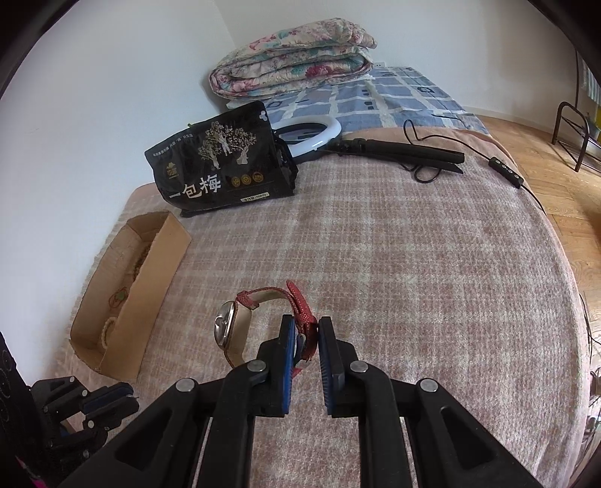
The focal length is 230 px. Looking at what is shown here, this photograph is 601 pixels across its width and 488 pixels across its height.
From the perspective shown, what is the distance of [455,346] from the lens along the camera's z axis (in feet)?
0.526

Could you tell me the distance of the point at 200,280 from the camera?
0.288 m

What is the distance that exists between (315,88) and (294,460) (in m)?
1.120

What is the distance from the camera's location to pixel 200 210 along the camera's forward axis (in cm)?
37.7

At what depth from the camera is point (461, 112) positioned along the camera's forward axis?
43.0cm

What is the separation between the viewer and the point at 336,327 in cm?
20.7

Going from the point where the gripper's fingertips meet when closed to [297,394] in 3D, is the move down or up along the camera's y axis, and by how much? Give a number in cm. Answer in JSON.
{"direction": "down", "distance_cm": 8.0}

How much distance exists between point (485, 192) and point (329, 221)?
234 millimetres

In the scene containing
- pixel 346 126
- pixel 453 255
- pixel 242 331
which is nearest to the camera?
pixel 242 331

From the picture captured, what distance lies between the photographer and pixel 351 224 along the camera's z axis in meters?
0.274

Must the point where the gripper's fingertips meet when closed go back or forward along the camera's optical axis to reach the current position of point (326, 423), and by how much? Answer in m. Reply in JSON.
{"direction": "forward", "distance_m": 0.029}

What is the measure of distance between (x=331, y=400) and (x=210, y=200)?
35.9 centimetres

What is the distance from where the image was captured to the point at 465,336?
0.162 m

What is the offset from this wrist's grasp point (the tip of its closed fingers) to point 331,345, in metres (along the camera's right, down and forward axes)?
(0.011, -0.001, -0.037)

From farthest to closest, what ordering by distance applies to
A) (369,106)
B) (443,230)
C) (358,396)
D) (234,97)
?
(234,97) → (369,106) → (443,230) → (358,396)

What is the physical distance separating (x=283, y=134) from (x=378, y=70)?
2.970ft

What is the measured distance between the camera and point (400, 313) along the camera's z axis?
195 millimetres

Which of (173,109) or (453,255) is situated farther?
(173,109)

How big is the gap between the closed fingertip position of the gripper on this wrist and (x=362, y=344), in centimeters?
8.7

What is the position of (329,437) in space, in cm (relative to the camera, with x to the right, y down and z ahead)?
(2.3, 14.6, 15.0)

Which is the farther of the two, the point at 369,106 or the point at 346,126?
the point at 369,106

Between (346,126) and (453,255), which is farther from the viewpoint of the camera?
(346,126)

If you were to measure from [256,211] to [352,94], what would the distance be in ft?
2.088

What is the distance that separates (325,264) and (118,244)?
0.395 m

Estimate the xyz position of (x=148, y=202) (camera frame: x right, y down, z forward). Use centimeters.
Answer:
(-41.6, -15.8, 51.1)

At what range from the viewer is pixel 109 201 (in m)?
0.499

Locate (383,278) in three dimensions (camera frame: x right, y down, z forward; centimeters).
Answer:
(8.0, 1.7, 22.0)
